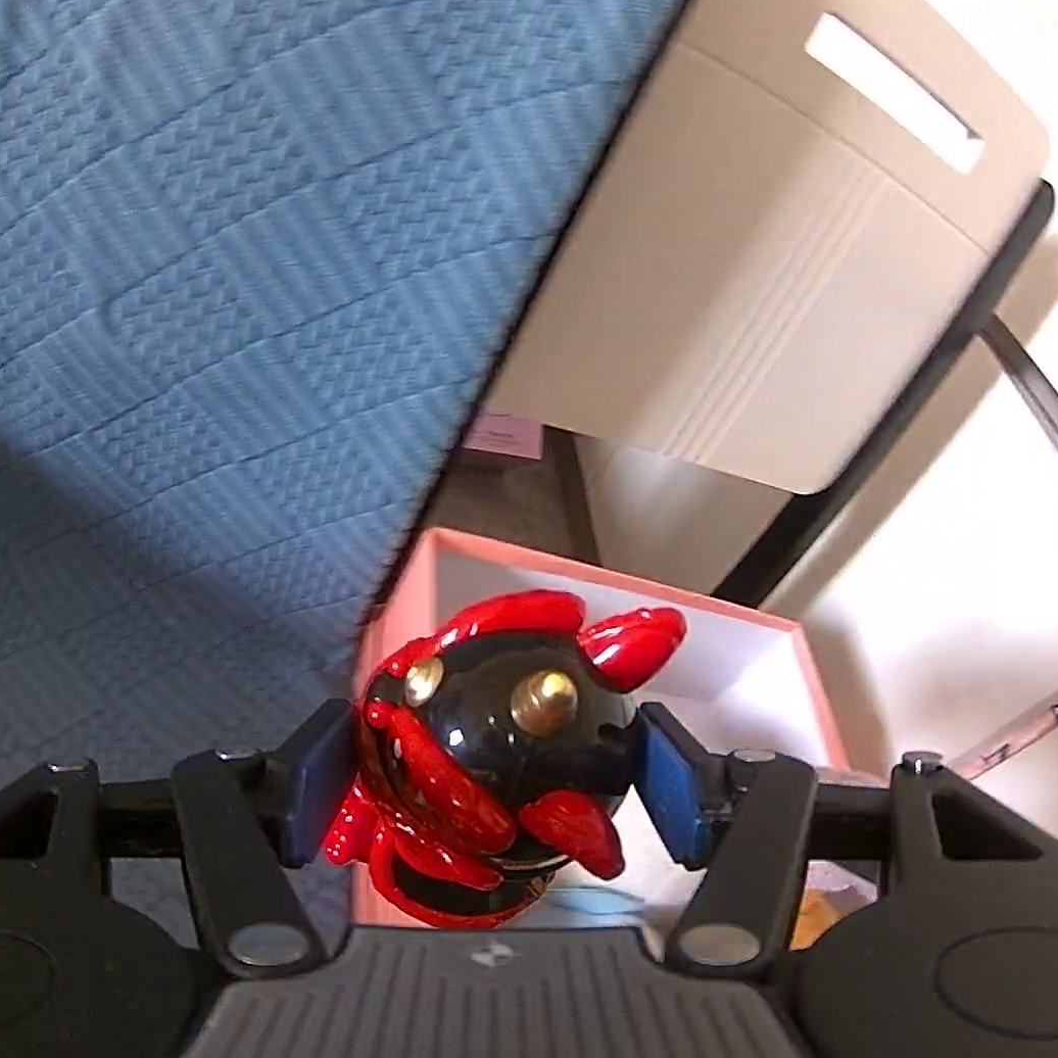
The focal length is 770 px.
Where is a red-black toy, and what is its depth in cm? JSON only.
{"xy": [499, 757], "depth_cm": 12.3}
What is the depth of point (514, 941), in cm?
6.2
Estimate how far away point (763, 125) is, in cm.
35.0
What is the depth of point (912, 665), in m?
0.578
